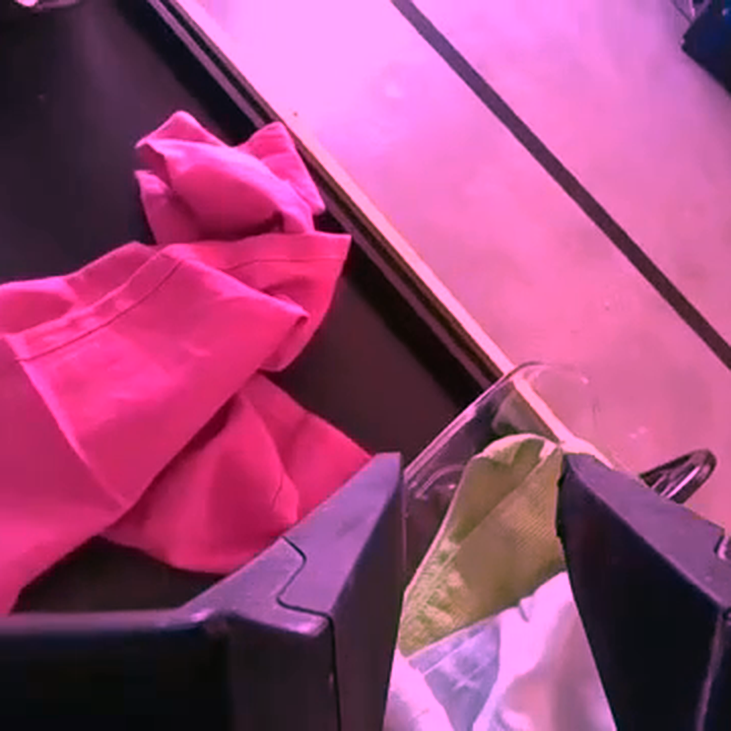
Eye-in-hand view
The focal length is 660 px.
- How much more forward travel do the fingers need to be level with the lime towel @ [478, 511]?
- Around 20.0 cm to go.
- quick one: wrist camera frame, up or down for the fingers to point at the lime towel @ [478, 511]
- Shift down.
